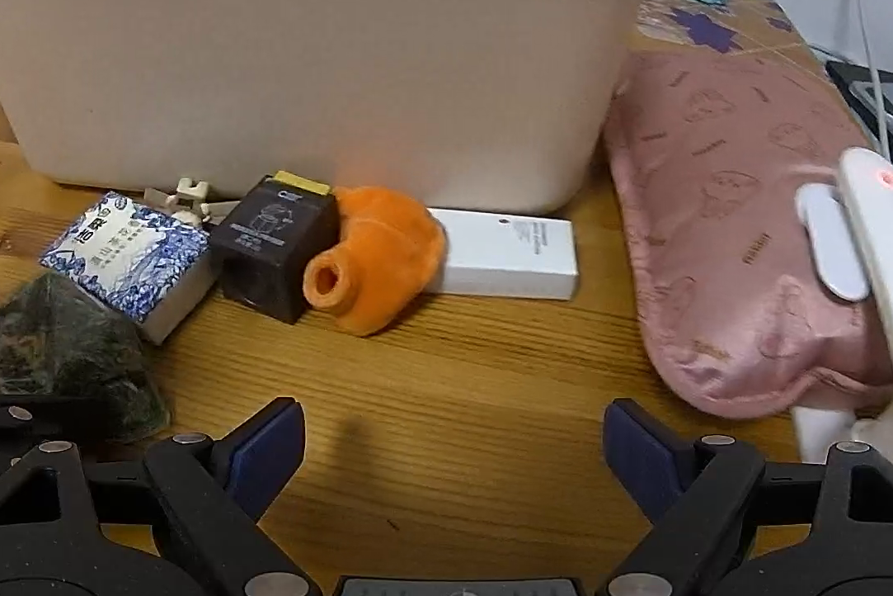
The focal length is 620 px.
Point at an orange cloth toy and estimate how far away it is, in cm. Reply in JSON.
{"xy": [390, 248], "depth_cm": 20.6}
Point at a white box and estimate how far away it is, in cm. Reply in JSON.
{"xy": [505, 255], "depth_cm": 22.8}
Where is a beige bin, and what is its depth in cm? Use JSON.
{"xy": [417, 28], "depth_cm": 18.2}
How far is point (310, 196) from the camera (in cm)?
21.7
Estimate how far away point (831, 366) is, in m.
0.18
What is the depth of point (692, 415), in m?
0.20
